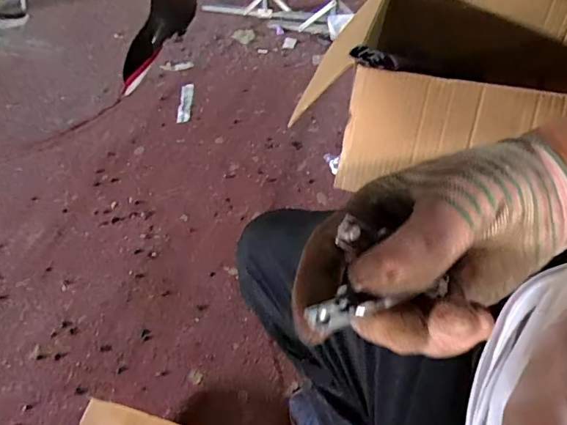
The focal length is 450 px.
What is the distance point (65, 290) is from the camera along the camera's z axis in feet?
3.41

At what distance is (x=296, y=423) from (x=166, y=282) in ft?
1.44

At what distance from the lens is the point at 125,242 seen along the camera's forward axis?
3.723ft

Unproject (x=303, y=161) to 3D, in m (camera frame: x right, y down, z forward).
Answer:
(0.059, -0.151, 1.322)

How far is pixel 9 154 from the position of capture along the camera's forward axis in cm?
132.8

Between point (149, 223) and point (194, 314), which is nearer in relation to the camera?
point (194, 314)

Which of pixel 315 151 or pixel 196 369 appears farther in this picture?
pixel 315 151

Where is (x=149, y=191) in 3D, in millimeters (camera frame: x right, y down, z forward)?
(-377, -59, 1250)

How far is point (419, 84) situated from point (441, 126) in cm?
5.7

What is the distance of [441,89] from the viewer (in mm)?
522

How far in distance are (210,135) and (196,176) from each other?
188mm

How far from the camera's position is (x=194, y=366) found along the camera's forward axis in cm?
89.5

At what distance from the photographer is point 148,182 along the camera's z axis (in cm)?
127.1

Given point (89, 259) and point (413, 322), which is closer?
point (413, 322)

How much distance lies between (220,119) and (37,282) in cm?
71.8

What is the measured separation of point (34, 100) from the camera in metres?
1.60

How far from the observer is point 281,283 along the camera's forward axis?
500 millimetres

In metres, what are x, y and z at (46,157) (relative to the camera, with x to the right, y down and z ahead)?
(-0.719, -0.168, 1.351)

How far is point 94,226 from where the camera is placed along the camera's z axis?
117.6 centimetres

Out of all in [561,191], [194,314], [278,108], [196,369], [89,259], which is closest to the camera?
[561,191]

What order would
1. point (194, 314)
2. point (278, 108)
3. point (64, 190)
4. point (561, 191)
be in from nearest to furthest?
point (561, 191)
point (194, 314)
point (64, 190)
point (278, 108)

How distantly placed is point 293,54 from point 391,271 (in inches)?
66.96

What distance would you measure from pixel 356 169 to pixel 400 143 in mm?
63
